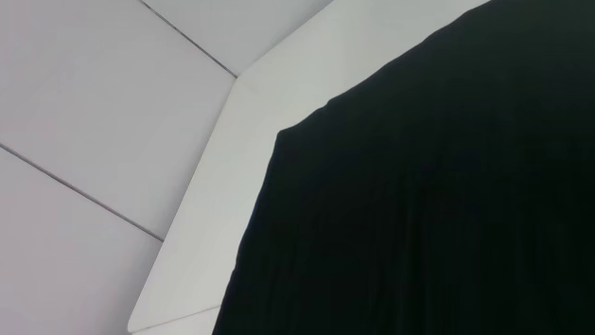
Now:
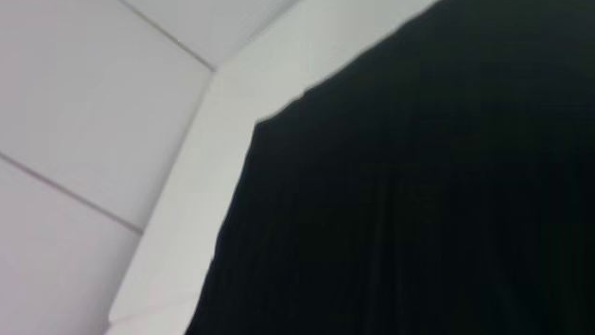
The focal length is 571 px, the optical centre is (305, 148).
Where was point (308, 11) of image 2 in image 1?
[332, 20]
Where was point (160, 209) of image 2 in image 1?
[181, 217]
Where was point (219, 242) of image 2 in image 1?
[242, 253]
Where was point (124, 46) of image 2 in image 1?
[147, 53]
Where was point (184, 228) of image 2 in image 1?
[206, 237]
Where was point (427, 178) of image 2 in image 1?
[460, 194]
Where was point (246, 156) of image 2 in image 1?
[269, 166]
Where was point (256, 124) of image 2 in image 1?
[279, 135]
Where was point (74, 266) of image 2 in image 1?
[95, 273]
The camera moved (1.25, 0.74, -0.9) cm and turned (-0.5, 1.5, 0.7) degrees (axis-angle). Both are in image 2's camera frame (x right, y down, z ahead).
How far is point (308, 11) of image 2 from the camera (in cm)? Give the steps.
Match in image 1: (332, 20)
Lens distortion: small
Corrected for the turn = (332, 20) rotated by (0.5, -1.5, -0.7) degrees = (315, 15)
Disparity in x = 315 - 308 = 7 px, too small to triangulate
Depth ≈ 102.9 cm
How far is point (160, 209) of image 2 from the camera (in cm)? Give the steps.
Match in image 1: (181, 217)
Lens distortion: small
Corrected for the turn = (181, 217) rotated by (0.5, -1.5, -0.7) degrees = (166, 214)
Disparity in x = 166 - 160 = 6 px, too small to triangulate
Depth ≈ 102.1 cm
